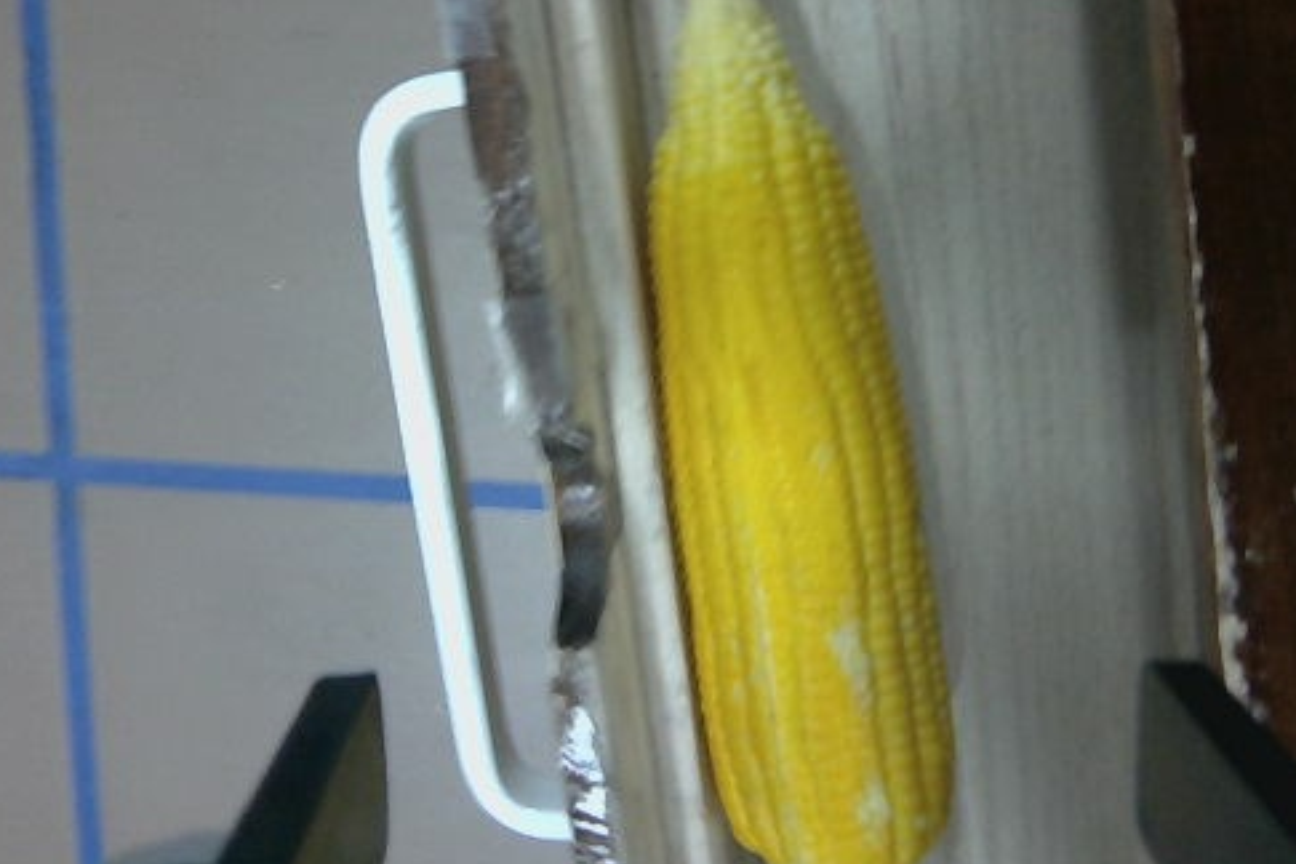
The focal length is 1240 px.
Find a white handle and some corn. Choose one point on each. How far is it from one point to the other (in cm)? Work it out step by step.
White handle: pixel (462, 641), depth ~ 26.8 cm
Corn: pixel (812, 601), depth ~ 23.5 cm
Difference in the image plane ~ 7.4 cm
Depth difference = 26.8 - 23.5 = 3.3 cm
Straight-line distance = sqrt(difference in the image plane**2 + depth difference**2) = sqrt(7.4**2 + 3.3**2) = 8.1 cm
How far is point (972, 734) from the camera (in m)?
0.29
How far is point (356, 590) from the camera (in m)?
0.43
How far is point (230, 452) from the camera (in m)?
0.43
